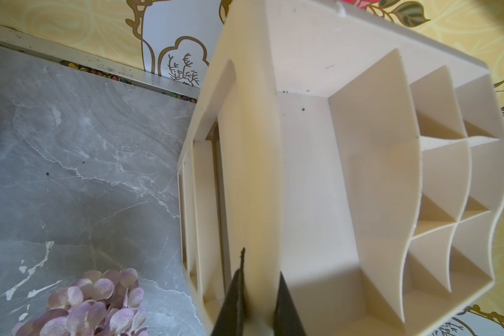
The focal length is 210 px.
- Give me the side offset to the organizer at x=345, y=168, measured from the fingertips. (in cm) Tell me briefly.
- Looks like 8.2cm to the right.
- How far away along the pointing direction is the organizer from the gripper fingertips? (in cm) Tell me briefly.
- Something like 10.2cm.
